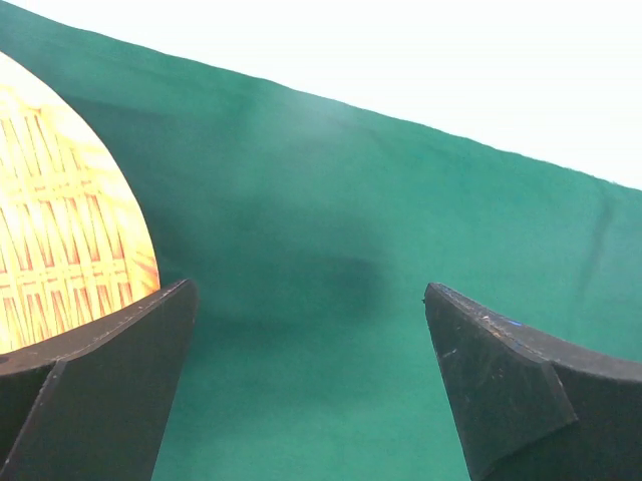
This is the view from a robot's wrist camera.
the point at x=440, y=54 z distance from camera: 0.173 m
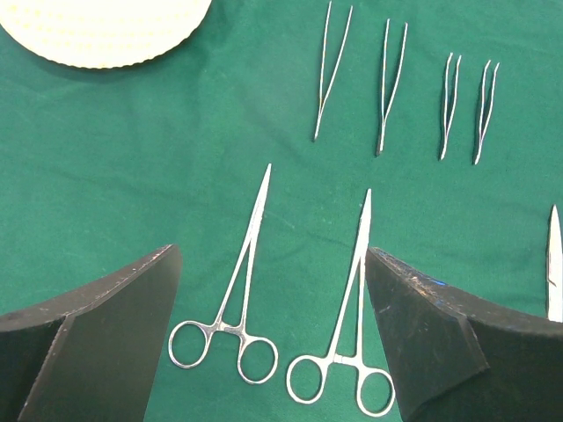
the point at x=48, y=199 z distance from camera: 0.253 m
